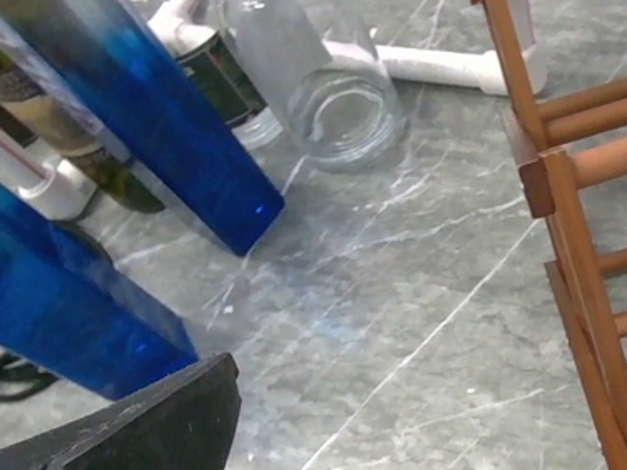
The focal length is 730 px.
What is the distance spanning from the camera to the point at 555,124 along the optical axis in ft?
1.100

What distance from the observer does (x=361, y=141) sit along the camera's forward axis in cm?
57.5

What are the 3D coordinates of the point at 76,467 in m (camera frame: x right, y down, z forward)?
(-0.029, 0.029, 0.097)

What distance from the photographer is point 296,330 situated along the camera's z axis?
53.4 cm

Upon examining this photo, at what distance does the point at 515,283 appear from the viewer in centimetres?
47.9

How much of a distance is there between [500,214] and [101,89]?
0.877 ft

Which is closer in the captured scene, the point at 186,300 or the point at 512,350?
the point at 512,350

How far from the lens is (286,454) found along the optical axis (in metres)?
0.485

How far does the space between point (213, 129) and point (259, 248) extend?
0.348 feet

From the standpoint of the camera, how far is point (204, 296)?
0.585 m

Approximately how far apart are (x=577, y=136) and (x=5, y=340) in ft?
1.107

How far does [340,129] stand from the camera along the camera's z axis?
0.565 metres

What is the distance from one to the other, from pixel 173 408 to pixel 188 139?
16.00 inches

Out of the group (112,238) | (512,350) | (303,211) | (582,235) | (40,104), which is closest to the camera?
(582,235)

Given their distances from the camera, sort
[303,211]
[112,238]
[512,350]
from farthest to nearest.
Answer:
[112,238] > [303,211] > [512,350]

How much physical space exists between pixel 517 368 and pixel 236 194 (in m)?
0.244

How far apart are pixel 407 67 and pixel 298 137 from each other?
0.365 feet

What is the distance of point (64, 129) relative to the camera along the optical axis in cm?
56.7

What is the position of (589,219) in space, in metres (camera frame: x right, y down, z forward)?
(0.191, -0.011, 0.481)

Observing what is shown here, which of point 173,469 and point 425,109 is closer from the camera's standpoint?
point 173,469

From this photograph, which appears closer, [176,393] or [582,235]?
[176,393]

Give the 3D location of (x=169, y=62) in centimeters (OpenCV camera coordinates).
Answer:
(-8.5, -10.6, 48.6)

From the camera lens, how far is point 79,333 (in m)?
0.480
